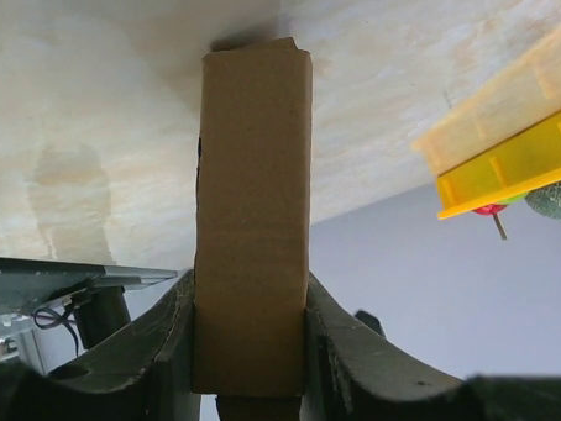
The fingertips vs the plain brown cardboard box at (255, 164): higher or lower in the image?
Lower.
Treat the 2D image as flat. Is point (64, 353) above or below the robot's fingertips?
Below.
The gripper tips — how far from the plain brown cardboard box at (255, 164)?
About 46 mm.
